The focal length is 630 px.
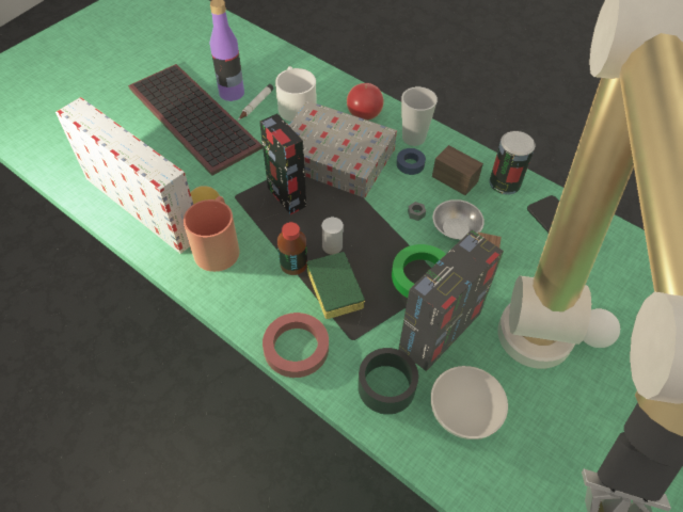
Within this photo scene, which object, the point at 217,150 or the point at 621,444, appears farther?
the point at 217,150

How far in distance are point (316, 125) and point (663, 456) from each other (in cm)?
94.8

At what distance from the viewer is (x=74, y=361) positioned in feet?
6.614

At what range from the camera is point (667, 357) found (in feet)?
1.765

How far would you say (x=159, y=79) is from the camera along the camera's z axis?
1481mm

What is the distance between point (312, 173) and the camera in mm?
1307

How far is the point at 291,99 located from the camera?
4.502 feet

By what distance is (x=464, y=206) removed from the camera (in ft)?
4.103

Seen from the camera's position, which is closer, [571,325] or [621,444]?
[621,444]

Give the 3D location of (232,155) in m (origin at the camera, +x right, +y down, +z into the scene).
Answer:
(-0.232, -0.214, 1.336)

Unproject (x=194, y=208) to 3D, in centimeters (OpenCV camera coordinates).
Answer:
(-26.6, -8.6, 114.3)

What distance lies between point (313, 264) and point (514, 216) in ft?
1.406

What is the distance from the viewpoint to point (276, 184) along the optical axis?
124.1 centimetres

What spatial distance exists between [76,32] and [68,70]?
0.155 metres

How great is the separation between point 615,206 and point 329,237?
1.638 ft

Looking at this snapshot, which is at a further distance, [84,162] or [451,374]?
[84,162]

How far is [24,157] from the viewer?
134.9 cm
